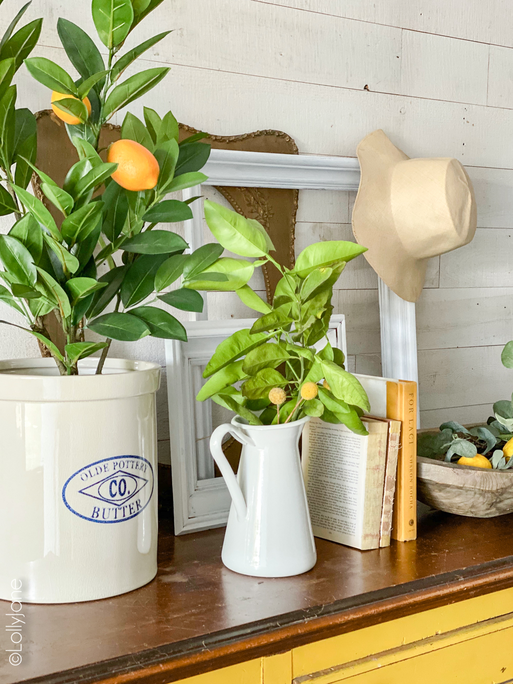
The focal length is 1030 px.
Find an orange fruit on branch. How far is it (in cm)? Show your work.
Pixel: (133, 165)
Endpoints: (113, 142), (153, 187)
Size in the image = sqrt((153 - 113)**2 + (187 - 142)**2) = 60 px
Actual size ~ 7.5 cm
Depth = focal length * actual size / size in the image = 1030 * 7.5 / 60 = 128.8 cm
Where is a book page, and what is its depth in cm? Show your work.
Pixel: (335, 481)
Endpoints: (328, 423), (342, 542)
Size in the image = sqrt((342 - 328)**2 + (542 - 423)**2) = 120 px
Actual size ~ 18.6 cm
Depth = focal length * actual size / size in the image = 1030 * 18.6 / 120 = 159.7 cm
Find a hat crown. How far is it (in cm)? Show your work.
Pixel: (431, 206)
Endpoints: (425, 158), (438, 254)
Size in the image = sqrt((438 - 425)**2 + (254 - 158)**2) = 97 px
Actual size ~ 17.5 cm
Depth = focal length * actual size / size in the image = 1030 * 17.5 / 97 = 185.8 cm
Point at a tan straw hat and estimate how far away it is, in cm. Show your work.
Pixel: (410, 212)
Endpoints: (382, 131), (418, 298)
Size in the image = sqrt((418 - 382)**2 + (298 - 131)**2) = 171 px
Actual size ~ 31.2 cm
Depth = focal length * actual size / size in the image = 1030 * 31.2 / 171 = 187.9 cm
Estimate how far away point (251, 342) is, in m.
1.493
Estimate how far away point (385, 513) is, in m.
1.590
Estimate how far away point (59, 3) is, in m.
1.683
